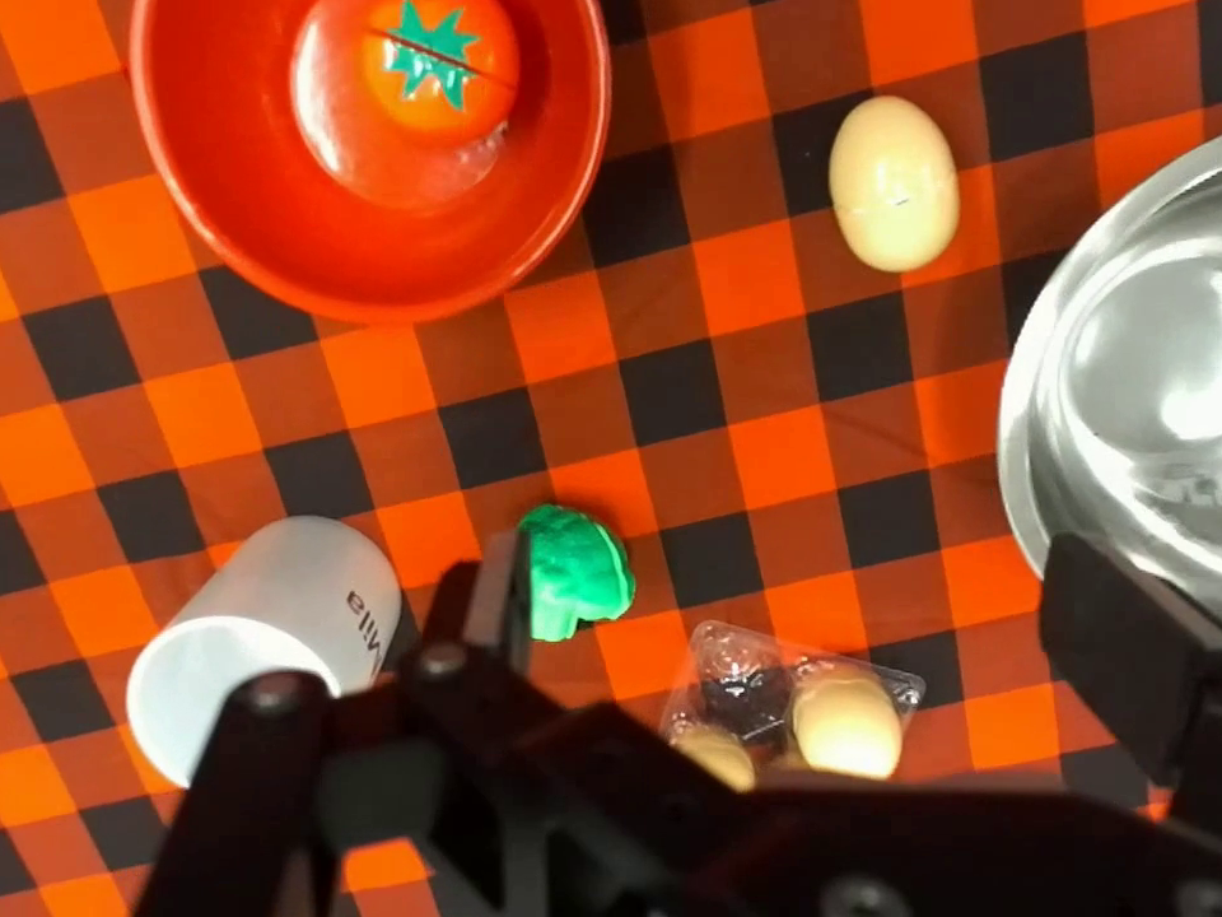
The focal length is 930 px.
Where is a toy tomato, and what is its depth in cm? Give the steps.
Pixel: (438, 61)
Edges: (363, 71), (517, 71)
Size in the image = 517 - 363 = 154 px
Real size ~ 5.3 cm
Distance = focal length * real size / size in the image = 930 * 5.3 / 154 = 32.0 cm
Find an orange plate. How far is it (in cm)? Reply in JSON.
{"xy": [399, 252], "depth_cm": 36.6}
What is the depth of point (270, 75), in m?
0.358
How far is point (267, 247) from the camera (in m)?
0.346
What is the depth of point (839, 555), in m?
0.422
